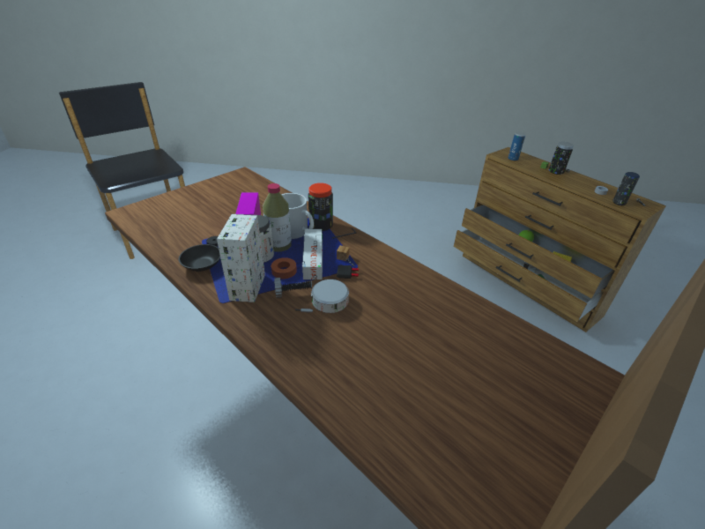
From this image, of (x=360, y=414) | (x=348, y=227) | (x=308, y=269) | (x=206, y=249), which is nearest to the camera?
(x=360, y=414)

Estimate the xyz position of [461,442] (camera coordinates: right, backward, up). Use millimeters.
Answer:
(183, -687, -299)

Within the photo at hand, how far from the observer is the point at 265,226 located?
100.5 cm

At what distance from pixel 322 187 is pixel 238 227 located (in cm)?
33.8

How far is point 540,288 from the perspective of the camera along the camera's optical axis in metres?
1.989

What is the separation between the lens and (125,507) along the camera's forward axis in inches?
53.08

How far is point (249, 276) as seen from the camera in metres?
0.894

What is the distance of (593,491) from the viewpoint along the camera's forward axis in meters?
0.333

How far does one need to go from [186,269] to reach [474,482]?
0.798 m

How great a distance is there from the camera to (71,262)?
2372 mm

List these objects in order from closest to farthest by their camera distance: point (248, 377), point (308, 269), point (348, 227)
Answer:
point (308, 269) → point (348, 227) → point (248, 377)

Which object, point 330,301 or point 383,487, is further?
point 330,301

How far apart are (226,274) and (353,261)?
0.336m

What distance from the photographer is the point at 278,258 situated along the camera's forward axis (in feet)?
3.428

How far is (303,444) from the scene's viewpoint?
153.7 cm

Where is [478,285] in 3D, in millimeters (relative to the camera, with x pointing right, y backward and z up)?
(716, -2314, -117)

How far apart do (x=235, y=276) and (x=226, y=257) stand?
0.174 feet

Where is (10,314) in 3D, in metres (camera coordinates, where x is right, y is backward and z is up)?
(-1.699, -2.028, -0.247)

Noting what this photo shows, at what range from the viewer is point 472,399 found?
0.753 metres

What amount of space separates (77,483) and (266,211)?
3.957 feet

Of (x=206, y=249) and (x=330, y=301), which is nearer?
(x=330, y=301)

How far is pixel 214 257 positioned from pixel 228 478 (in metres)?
0.857

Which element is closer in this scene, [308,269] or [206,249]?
[308,269]
